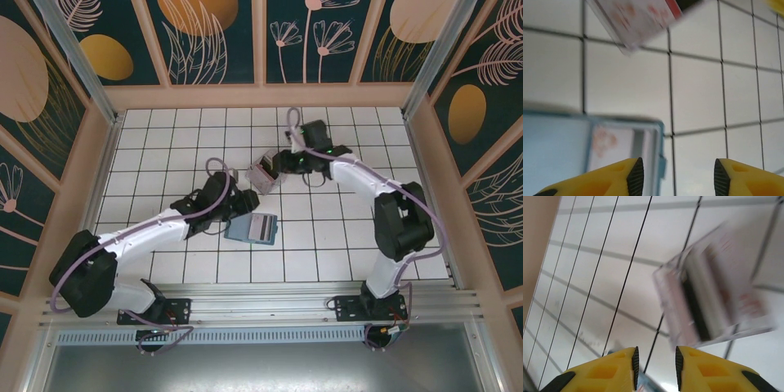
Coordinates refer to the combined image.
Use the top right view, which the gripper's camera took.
The card holder located at <558, 144> is positioned to the gripper's left.
To be level with the card holder located at <558, 144>, the gripper must still advance 6 centimeters.
